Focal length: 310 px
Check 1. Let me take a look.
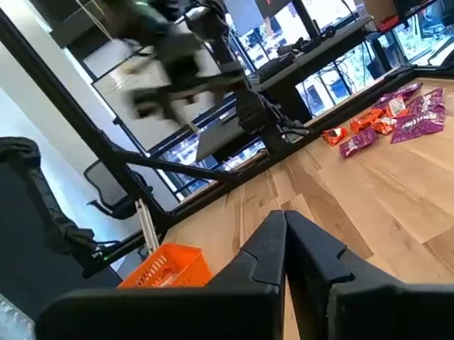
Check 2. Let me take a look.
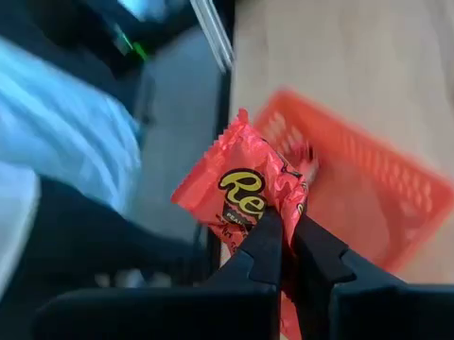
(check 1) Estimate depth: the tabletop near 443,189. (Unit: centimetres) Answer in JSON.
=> {"result_cm": 33.0}
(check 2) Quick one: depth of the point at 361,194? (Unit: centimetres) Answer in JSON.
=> {"result_cm": 22.0}
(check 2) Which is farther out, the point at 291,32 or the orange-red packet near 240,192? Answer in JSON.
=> {"result": "point at 291,32"}
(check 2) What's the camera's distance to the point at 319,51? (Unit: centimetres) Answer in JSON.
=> {"result_cm": 30.6}
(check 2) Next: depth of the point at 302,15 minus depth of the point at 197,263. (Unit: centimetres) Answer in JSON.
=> {"result_cm": 4.7}
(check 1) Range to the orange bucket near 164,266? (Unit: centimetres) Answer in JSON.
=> {"result_cm": 55.5}
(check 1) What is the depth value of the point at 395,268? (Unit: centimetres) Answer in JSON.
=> {"result_cm": 28.3}
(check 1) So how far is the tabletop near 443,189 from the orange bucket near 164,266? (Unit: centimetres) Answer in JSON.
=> {"result_cm": 44.9}
